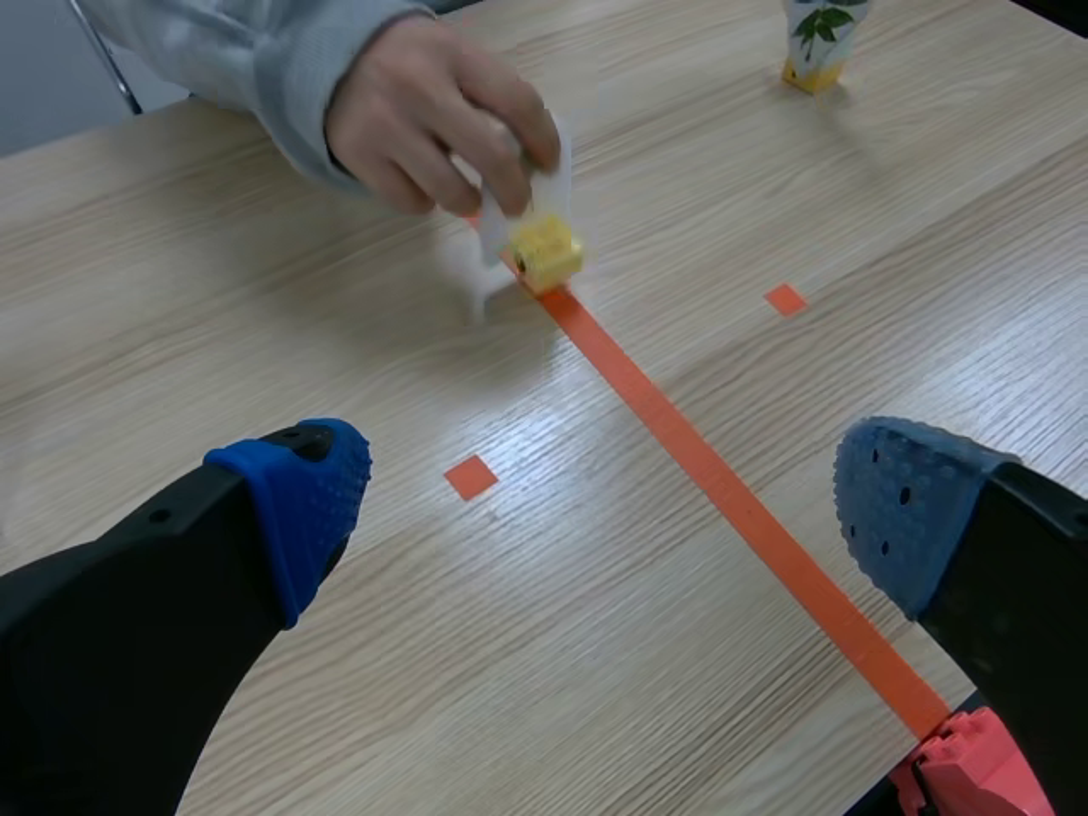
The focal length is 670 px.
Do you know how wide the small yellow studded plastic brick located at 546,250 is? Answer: I'd say 3.7 centimetres.
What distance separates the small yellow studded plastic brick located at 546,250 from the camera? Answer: I'd say 37.5 centimetres.
